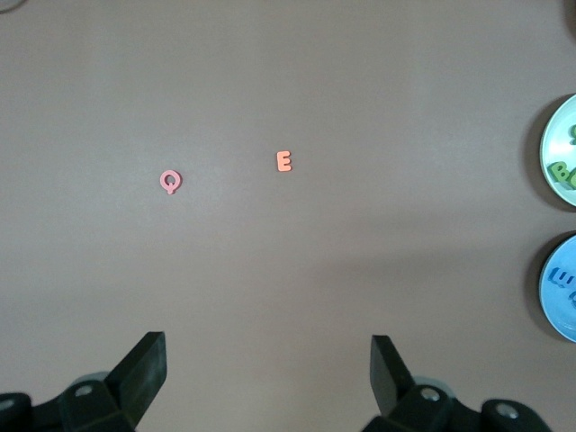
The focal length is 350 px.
distance from camera to pixel column 117, row 36	561 millimetres.
distance from camera to pixel column 184, row 204	579 millimetres.
distance from camera to pixel column 121, row 379	115 millimetres.
distance from camera to pixel column 175, row 162	575 millimetres.
distance from camera to pixel column 252, row 51	565 millimetres.
distance from camera to pixel column 165, row 242	583 millimetres.
